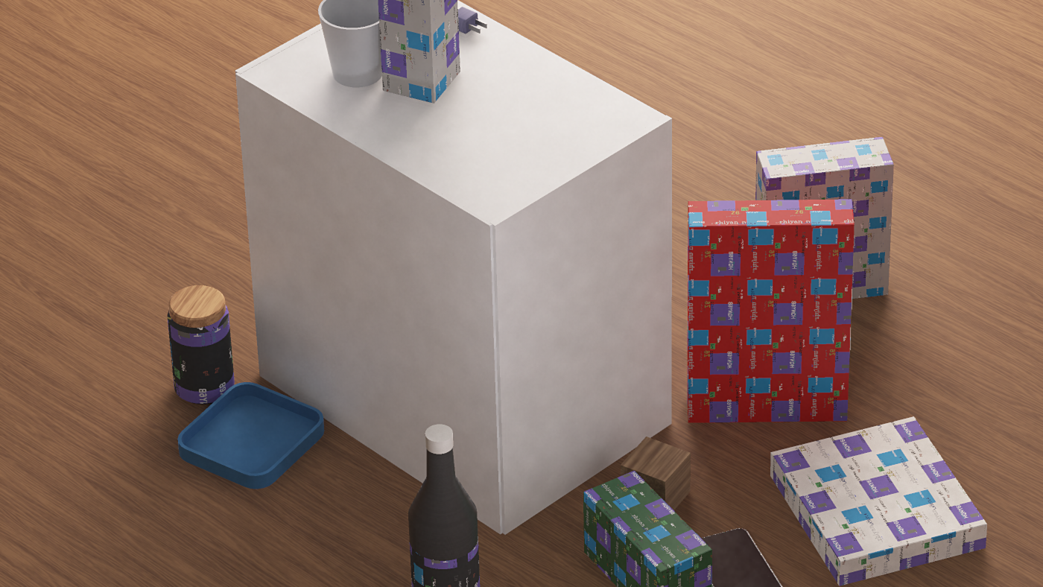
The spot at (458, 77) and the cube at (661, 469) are 51 cm apart.
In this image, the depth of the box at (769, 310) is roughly 469 cm.
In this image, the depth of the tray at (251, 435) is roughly 479 cm.
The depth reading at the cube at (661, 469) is 464 cm.
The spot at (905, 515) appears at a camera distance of 460 cm.
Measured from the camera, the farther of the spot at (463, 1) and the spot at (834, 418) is the spot at (463, 1).
